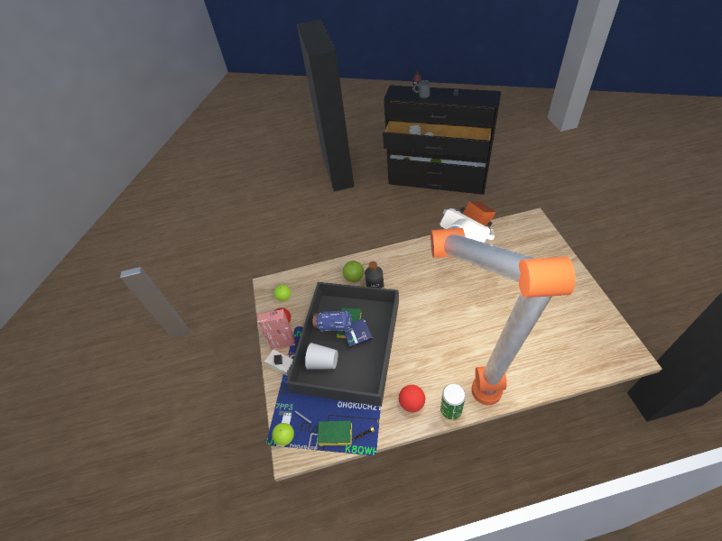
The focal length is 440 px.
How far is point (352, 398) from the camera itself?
1.362 m

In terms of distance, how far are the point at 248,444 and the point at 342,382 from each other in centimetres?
106.6

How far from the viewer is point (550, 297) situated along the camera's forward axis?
798 mm

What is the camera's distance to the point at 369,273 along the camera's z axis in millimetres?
1546

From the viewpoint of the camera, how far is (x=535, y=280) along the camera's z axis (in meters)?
0.750

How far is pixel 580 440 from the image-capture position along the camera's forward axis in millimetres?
2074

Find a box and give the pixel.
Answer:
[357,333]

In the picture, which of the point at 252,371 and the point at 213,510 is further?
the point at 252,371

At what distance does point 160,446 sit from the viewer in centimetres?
224.3

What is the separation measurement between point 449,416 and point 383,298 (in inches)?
18.93

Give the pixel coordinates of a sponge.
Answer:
(335,433)

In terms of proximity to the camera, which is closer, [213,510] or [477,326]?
[477,326]

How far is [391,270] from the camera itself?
1706 millimetres

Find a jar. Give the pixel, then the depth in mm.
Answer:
(332, 321), 1436 mm

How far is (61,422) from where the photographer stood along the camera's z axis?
7.798 ft

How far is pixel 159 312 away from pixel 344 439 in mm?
1598

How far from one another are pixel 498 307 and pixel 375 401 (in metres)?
0.564

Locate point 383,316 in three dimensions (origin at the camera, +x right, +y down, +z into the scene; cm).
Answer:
(8.0, 16.4, 157.0)

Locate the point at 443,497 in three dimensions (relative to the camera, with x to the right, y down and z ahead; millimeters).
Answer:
(374, 1029, 1978)

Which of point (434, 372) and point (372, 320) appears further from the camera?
point (372, 320)

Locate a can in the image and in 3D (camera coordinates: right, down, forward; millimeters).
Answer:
(452, 401), at (259, 371, 1233)
